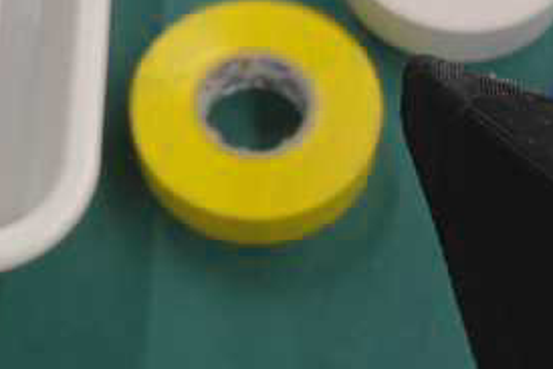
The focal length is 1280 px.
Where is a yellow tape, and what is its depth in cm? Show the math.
Pixel: (239, 196)
Endpoints: (132, 121), (380, 121)
Apparent span = 380 - 132 = 248 px
Physical span: about 7.3 cm
Distance from the camera = focal length * physical span / apparent span = 1280 * 7.3 / 248 = 37.7 cm
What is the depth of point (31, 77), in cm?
41.0
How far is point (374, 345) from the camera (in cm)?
36.0
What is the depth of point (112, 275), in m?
0.375
